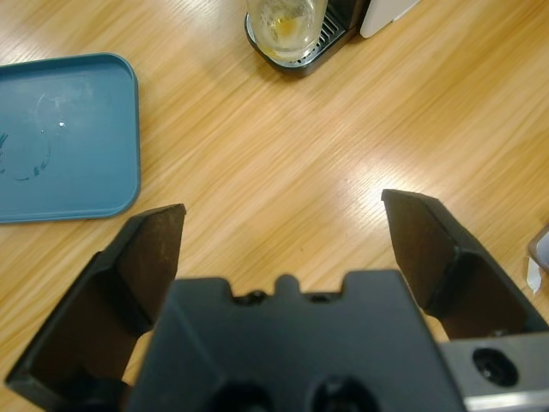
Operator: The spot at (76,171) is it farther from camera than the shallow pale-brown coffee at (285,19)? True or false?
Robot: True
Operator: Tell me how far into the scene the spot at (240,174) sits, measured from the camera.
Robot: About 26.1 cm
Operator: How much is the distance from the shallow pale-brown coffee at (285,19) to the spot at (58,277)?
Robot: About 31.8 cm
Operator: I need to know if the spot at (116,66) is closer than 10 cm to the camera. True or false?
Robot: False
